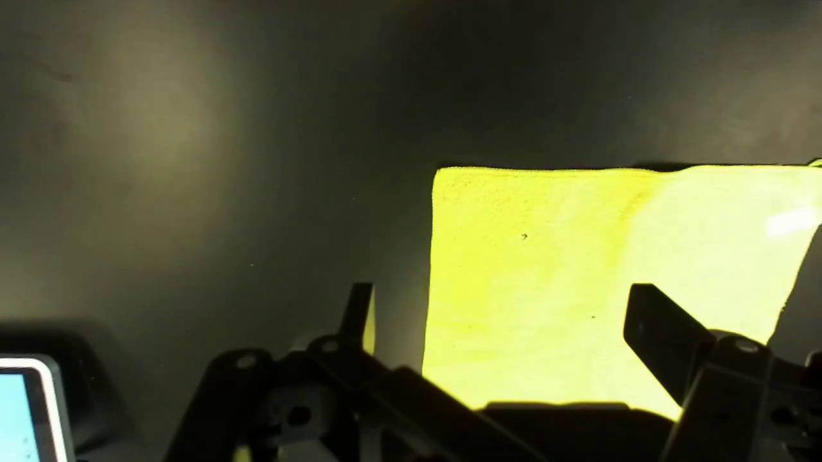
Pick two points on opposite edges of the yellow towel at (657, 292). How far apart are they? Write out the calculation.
Actual size ~ 31.2 cm
Opposite edges: (430, 292), (789, 292)
Apparent size = 789 - 430 = 359 px
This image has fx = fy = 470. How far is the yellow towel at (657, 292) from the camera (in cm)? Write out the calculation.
Distance from the camera = focal length * actual size / apparent size = 470 * 31.2 / 359 = 40.8 cm
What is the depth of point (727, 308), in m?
0.421
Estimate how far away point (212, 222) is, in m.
0.420
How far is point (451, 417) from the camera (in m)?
0.084
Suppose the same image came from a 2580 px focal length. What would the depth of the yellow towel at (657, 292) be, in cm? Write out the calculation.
Distance from the camera = focal length * actual size / apparent size = 2580 * 31.2 / 359 = 224.2 cm
